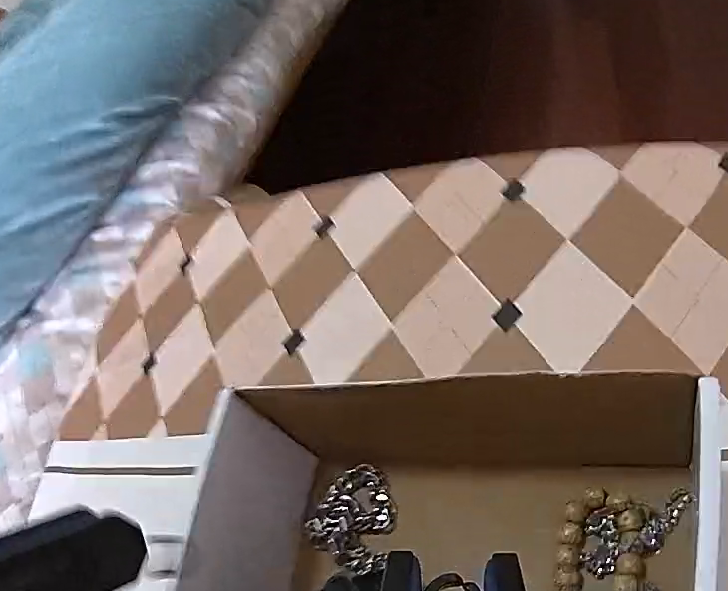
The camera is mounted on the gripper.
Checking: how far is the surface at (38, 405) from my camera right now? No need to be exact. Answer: 0.43m
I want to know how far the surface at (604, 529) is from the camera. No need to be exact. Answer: 0.20m
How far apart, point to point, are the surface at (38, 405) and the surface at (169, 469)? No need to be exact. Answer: 0.17m
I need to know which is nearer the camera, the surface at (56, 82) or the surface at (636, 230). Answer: The surface at (636, 230)
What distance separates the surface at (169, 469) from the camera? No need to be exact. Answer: 0.33m
